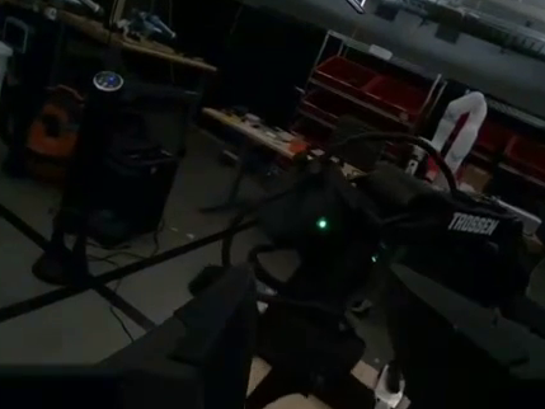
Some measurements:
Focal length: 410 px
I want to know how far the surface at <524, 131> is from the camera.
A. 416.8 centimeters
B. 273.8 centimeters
A. 416.8 centimeters
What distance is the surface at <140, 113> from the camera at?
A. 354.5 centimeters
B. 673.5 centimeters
A. 354.5 centimeters
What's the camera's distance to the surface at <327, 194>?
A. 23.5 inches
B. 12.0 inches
B. 12.0 inches
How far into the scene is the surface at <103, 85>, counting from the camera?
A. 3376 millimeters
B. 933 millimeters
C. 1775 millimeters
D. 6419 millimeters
C. 1775 millimeters
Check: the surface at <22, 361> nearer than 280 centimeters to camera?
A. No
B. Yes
B. Yes
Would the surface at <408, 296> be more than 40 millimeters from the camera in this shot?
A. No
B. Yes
B. Yes
